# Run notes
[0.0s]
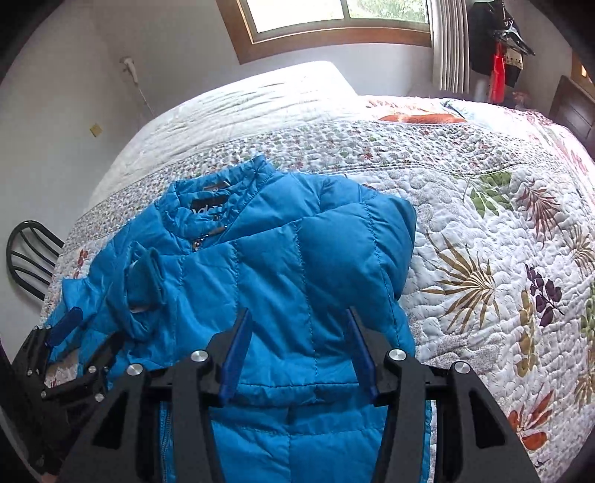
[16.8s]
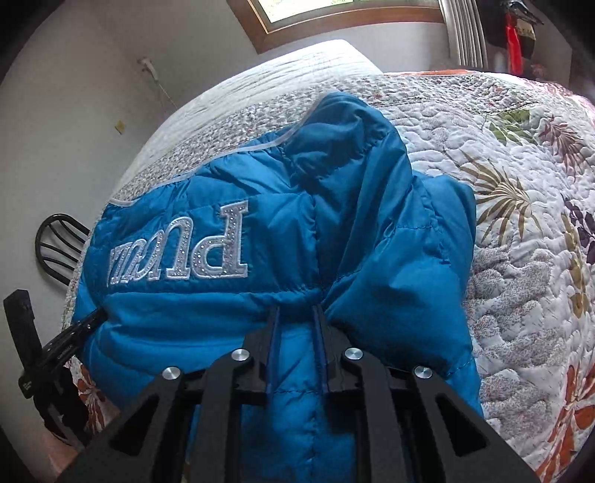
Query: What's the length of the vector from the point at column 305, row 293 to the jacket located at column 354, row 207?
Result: 5.2 cm
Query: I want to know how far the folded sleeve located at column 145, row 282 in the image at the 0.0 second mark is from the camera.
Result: 20.0 cm
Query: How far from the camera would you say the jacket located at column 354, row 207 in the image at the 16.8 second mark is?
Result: 11.8 cm
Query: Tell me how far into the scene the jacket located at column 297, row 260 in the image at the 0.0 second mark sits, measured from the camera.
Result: 19.4 cm
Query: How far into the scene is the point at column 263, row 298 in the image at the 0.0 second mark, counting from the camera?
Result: 18.9 cm
